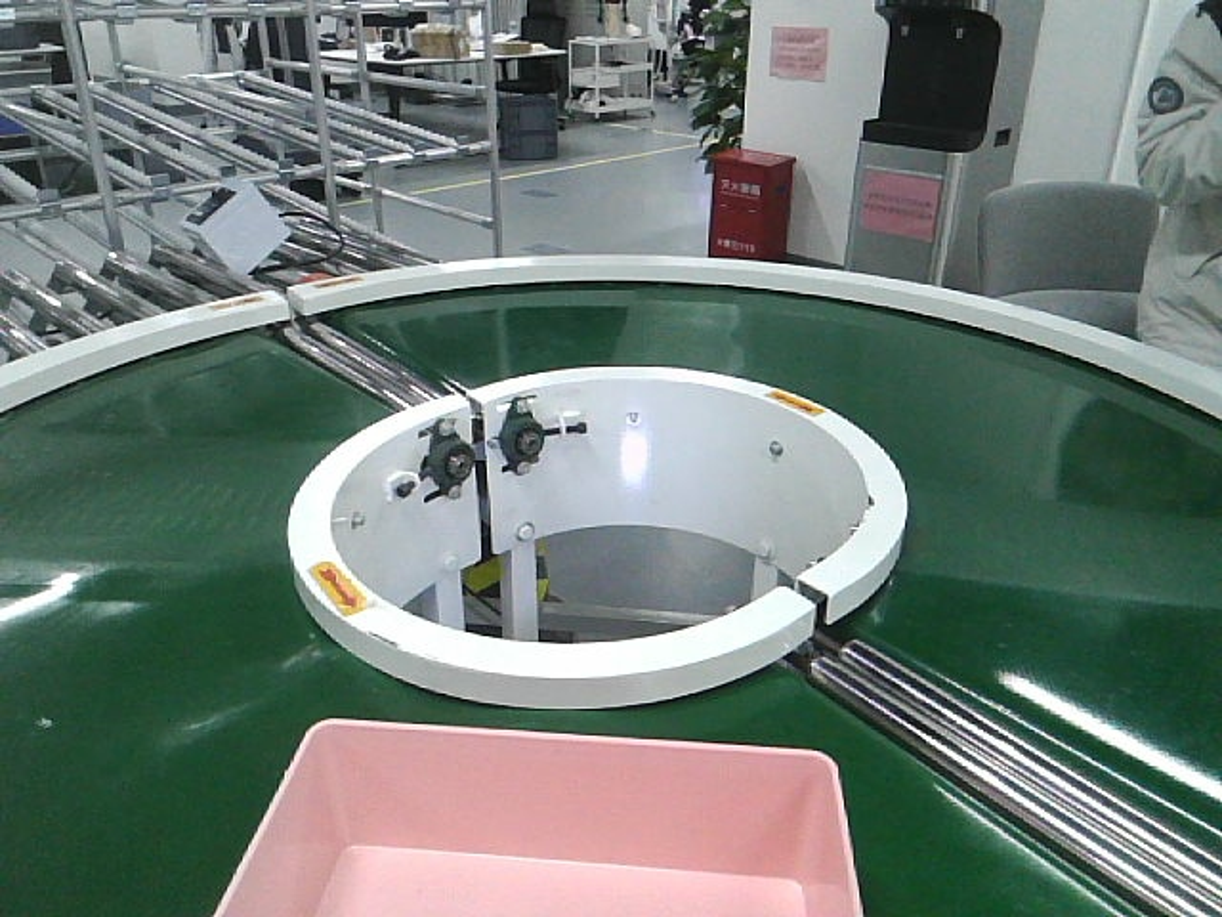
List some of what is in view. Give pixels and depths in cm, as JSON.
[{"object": "steel pipe roller rack", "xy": [327, 115], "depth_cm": 234.0}, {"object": "black and steel waste bin", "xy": [921, 174], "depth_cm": 325.6}, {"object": "white control box", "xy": [237, 222], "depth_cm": 190.2}]
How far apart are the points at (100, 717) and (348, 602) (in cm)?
20.6
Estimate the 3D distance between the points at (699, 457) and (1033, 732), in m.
0.607
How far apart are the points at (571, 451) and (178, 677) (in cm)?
60.6
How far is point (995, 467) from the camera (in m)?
1.129
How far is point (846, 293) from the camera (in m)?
1.613
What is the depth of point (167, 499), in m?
1.046
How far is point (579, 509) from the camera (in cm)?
132.0
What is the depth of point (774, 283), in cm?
167.0
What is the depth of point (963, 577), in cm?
91.1
